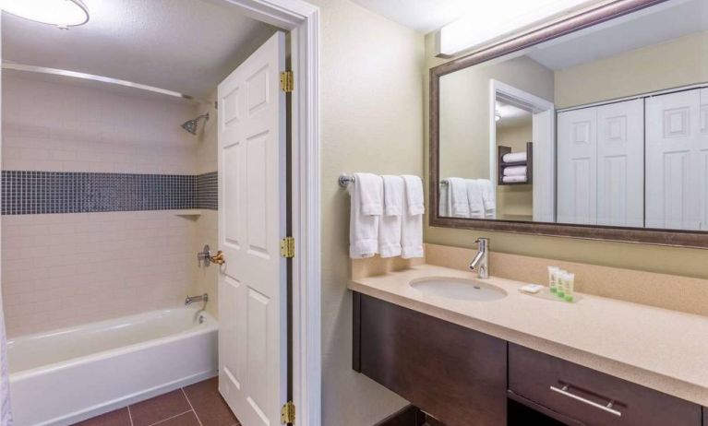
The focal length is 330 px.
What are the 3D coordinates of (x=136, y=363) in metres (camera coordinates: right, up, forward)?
(-1.36, -0.94, 2.07)

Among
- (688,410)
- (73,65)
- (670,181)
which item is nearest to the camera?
(688,410)

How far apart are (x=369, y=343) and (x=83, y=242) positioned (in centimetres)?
249

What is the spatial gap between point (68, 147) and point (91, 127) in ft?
0.74

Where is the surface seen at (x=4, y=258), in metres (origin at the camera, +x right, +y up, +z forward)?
(-2.46, -0.32, 2.33)

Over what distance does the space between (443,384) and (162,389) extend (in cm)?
194

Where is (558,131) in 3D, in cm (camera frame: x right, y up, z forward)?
(86, 34, 138)

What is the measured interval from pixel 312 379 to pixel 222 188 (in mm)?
1211

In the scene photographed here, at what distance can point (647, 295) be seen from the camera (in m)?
1.14

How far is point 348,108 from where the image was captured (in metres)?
1.53

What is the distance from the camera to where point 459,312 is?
1.09 m

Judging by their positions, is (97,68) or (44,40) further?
(97,68)

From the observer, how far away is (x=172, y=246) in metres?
2.98

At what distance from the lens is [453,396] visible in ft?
3.73

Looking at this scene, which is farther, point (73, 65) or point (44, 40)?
point (73, 65)

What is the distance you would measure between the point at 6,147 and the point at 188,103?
1.27m

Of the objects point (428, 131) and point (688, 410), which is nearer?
point (688, 410)

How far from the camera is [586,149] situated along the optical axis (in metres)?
1.31

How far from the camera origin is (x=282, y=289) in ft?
4.81

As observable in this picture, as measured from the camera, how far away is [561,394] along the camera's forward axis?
34.6 inches

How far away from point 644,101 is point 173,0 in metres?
1.96

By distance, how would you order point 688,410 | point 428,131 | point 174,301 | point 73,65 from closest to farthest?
point 688,410 → point 428,131 → point 73,65 → point 174,301

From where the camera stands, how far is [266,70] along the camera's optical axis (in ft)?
5.02
